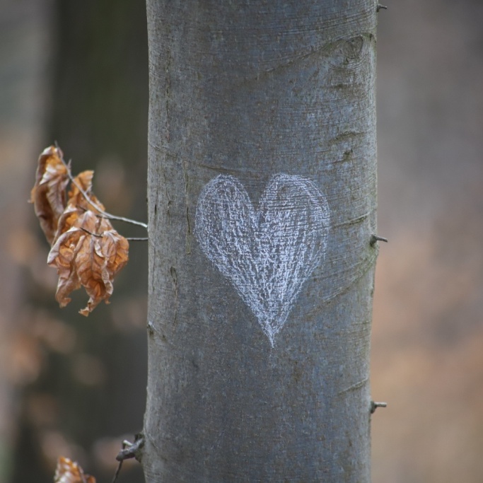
Say the depth of the cluster of dried leaves seen at (76, 230). Report lengths in cm.
68.8 centimeters
the depth at the thin twig seen at (92, 203)? Report lengths in cm.
76.0 centimeters
Relative to the camera, is pixel (274, 308) nearer than pixel (54, 163)? (Y/N)
Y
How far into the scene is pixel (303, 382), counting from the camera? Report lengths in cm.
63.0 centimeters
Camera-to-pixel (298, 395) range? Report lengths in cm.
63.0 centimeters
